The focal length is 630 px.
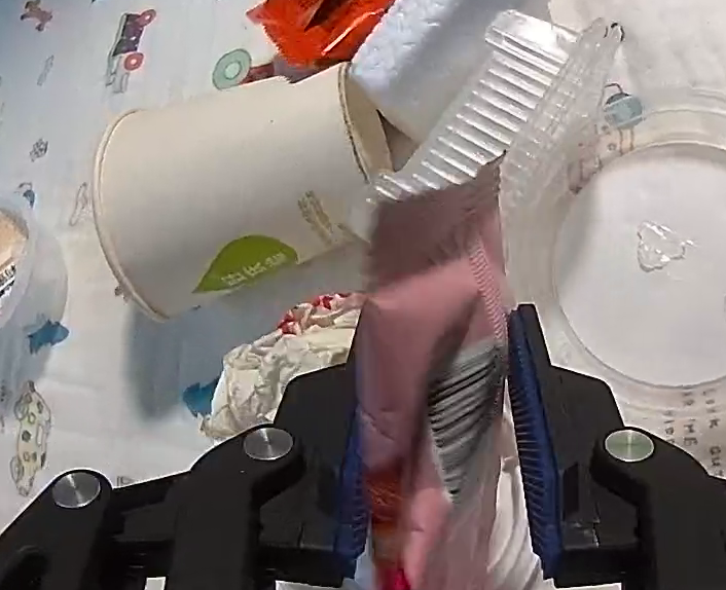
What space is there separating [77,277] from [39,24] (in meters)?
0.21

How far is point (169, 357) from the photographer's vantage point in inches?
9.15

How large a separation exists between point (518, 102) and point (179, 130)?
0.10 m

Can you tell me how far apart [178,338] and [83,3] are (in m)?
0.24

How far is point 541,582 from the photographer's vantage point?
161 millimetres

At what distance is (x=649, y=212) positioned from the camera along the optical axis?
0.17 meters

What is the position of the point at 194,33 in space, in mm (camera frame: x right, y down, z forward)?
(-85, -123, 282)

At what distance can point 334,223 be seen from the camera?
0.590ft

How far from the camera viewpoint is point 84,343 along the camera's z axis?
25.2 centimetres

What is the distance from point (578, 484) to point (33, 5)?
0.45 metres

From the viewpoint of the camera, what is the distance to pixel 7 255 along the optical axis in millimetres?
250

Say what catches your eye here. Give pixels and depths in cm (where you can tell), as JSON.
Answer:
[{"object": "clear ribbed container", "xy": [517, 95]}, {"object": "white paper cup", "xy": [229, 197], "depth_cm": 17.7}, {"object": "clear round lid", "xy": [692, 249]}, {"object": "pink snack wrapper", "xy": [420, 487], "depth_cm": 9.6}]

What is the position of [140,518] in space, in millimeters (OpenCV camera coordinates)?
(-31, 32, 80)

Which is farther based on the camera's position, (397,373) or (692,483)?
(397,373)

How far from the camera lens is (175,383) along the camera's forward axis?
0.23 metres

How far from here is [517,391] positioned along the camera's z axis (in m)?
0.10

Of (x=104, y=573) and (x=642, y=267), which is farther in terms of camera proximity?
(x=642, y=267)

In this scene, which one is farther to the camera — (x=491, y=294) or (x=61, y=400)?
(x=61, y=400)
